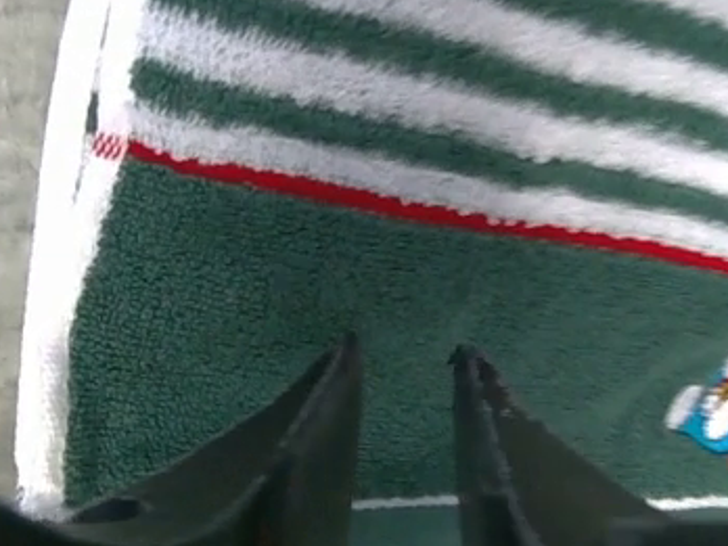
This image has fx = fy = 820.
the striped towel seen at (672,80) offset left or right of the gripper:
5.4 cm to the right
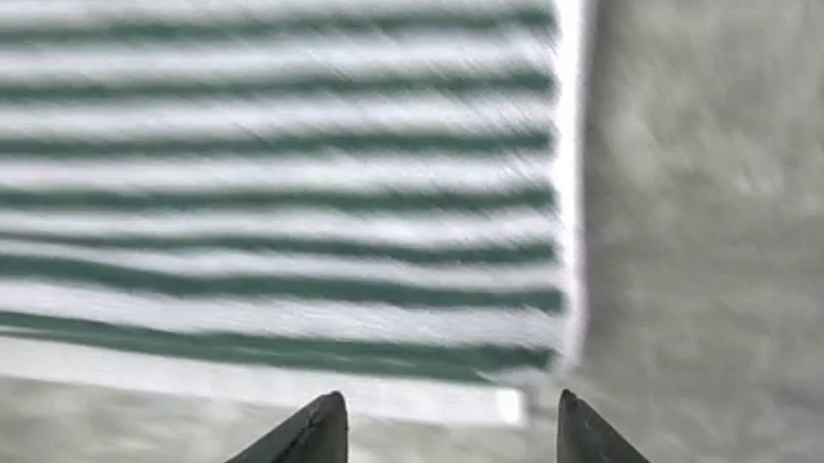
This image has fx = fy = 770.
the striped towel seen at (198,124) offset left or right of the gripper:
8.4 cm to the left
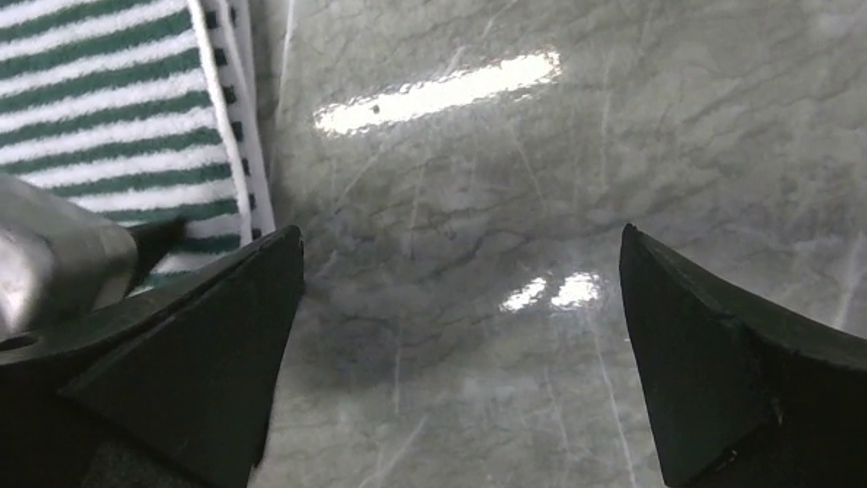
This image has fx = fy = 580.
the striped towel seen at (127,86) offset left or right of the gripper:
15.5 cm to the left
